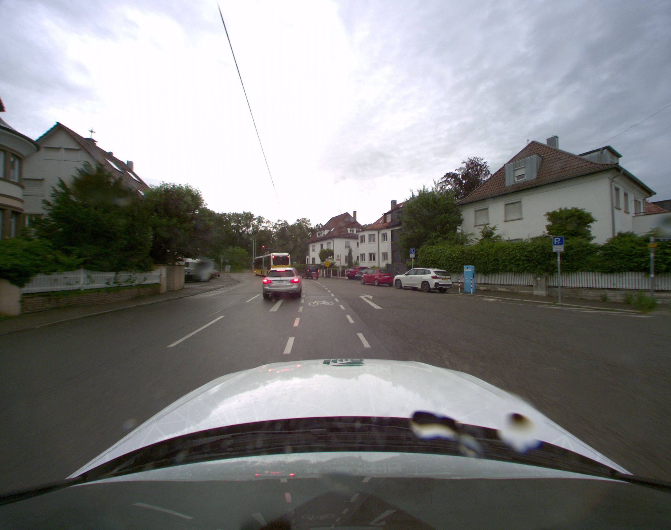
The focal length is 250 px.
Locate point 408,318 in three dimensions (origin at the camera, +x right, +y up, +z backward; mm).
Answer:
(1825, -1472, -6740)

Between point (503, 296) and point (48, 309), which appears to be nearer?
point (48, 309)

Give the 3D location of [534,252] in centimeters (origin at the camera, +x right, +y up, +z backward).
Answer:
(1139, 60, -1470)

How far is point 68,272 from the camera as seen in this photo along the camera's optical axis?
10.3 metres

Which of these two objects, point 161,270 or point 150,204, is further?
point 161,270

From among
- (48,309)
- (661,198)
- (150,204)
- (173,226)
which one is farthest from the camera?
(661,198)

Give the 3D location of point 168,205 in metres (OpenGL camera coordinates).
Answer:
(-10.77, 3.57, -15.77)

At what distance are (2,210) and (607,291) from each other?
102ft

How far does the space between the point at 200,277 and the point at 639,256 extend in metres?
31.9

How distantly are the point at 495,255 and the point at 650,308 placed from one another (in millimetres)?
7318

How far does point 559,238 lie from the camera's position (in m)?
12.3

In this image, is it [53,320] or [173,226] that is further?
[173,226]

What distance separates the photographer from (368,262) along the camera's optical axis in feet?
135

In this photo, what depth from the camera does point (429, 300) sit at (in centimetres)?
1077

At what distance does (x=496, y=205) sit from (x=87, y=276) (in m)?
27.1

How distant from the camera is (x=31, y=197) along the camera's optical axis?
62.4ft

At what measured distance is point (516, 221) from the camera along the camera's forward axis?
20159mm

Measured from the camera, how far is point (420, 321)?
647 cm

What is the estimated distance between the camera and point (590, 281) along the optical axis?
12.8m

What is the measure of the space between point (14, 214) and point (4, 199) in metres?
1.19

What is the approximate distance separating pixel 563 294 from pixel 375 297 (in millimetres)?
10863

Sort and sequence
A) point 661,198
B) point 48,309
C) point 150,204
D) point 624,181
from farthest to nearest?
point 661,198 → point 624,181 → point 150,204 → point 48,309

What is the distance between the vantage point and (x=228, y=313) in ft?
25.4
